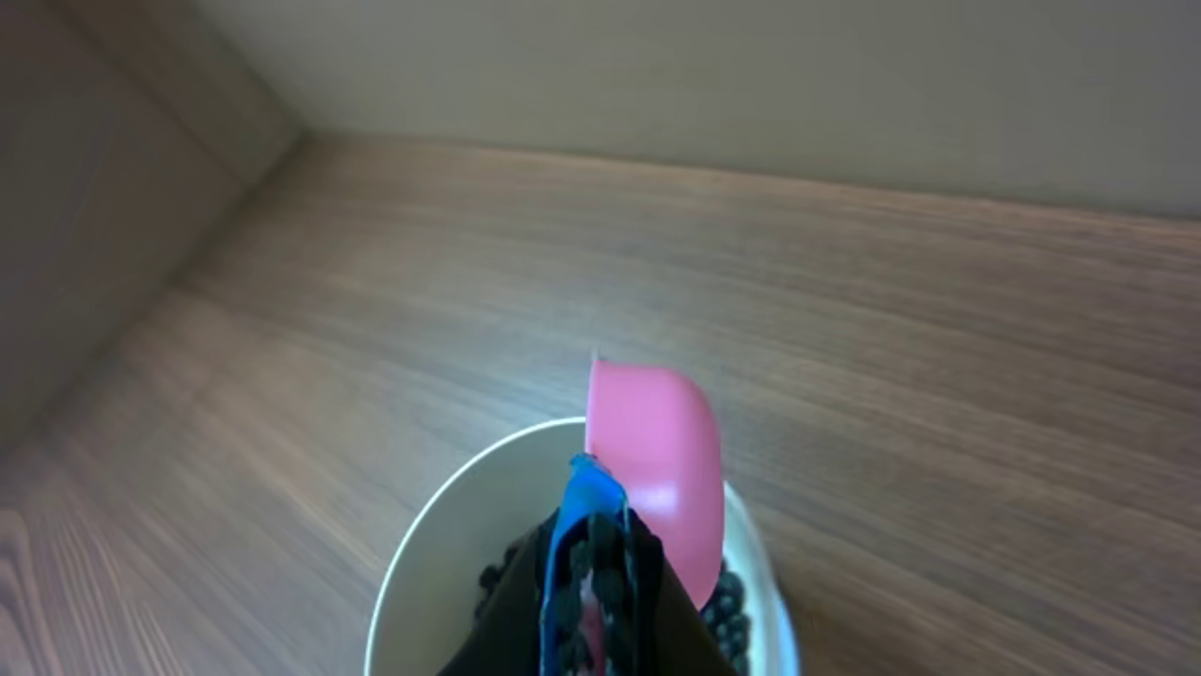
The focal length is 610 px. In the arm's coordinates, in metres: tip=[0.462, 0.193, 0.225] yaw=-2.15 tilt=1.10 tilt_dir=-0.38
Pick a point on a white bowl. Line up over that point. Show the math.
White bowl: pixel (494, 500)
Where the gripper would land: (592, 560)
Offset right in the picture ≈ -0.114 m
Offset up in the picture ≈ 0.082 m
Picture right, in the arm's axes = (cos(yaw), sin(yaw)) = (cos(-2.15), sin(-2.15)) = (-0.547, -0.837)
Picture up, in the arm's axes = (-sin(yaw), cos(yaw)) = (0.837, -0.547)
Move = offset right · picture right + offset up · picture up = -0.114 · (-0.547, -0.837) + 0.082 · (0.837, -0.547) = (0.131, 0.051) m
Target = tip + move = (0.462, 0.193) + (0.131, 0.051) = (0.593, 0.244) m
Distance to move = √(0.131² + 0.051²) = 0.141 m
Already lined up (within 0.02 m)? 0.141 ≥ 0.02, so no
